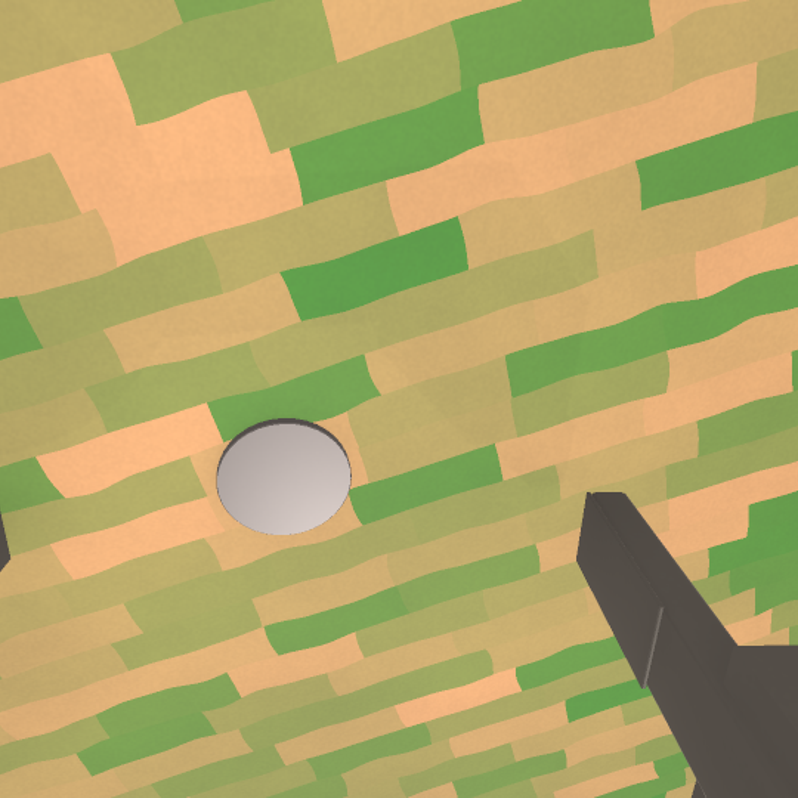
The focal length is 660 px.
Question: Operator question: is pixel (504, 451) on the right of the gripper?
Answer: yes

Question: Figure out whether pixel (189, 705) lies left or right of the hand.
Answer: left

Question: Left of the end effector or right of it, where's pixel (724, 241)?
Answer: right

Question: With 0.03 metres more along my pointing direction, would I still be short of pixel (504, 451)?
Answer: no

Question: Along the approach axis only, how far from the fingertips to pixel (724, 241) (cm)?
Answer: approximately 1.5 centimetres

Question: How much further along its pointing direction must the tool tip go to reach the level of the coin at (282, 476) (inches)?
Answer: approximately 0.3 inches

